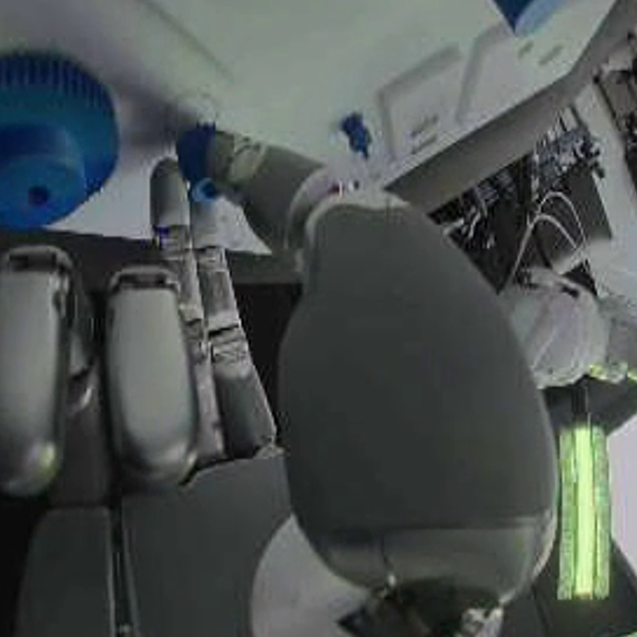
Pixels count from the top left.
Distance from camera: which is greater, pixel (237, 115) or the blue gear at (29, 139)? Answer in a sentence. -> Measured from the camera, the farther of pixel (237, 115) and the blue gear at (29, 139) is pixel (237, 115).
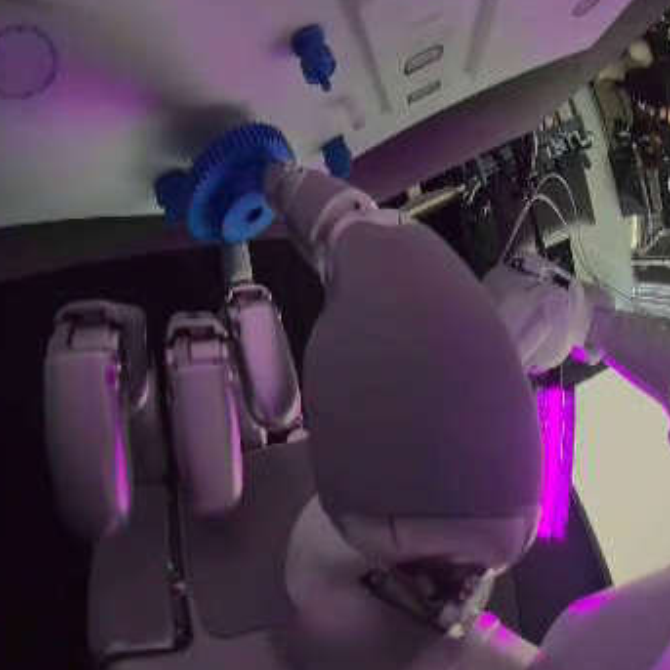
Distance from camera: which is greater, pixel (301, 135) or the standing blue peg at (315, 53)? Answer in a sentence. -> Measured from the camera, the farther of pixel (301, 135) and the standing blue peg at (315, 53) is pixel (301, 135).
